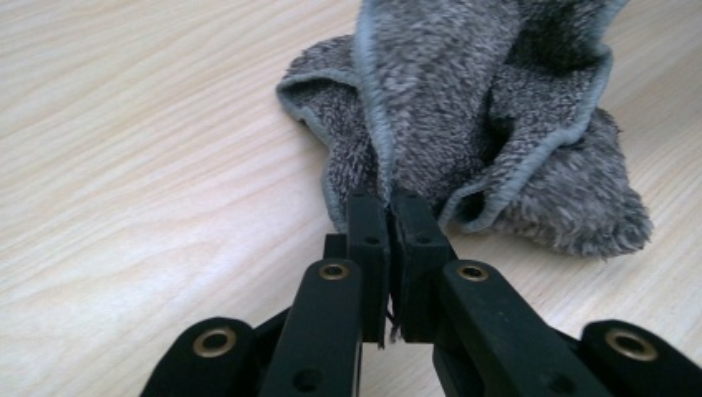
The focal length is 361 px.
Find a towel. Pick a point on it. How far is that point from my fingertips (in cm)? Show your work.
Where the fingertips would meet: at (382, 222), depth ~ 11.4 cm
Towel: at (497, 125), depth ~ 13.4 cm
Ahead = object depth - fingertip depth = 13.4 - 11.4 = 2.0 cm
Right of the fingertips ~ 4.5 cm
Down from the fingertips ~ -3.5 cm
Straight-line distance = sqrt(ahead**2 + right**2 + down**2) = sqrt(2.0**2 + 4.5**2 + (-3.5)**2) = 6.0 cm
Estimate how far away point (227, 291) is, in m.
0.14
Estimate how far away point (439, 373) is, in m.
0.08
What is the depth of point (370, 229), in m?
0.09
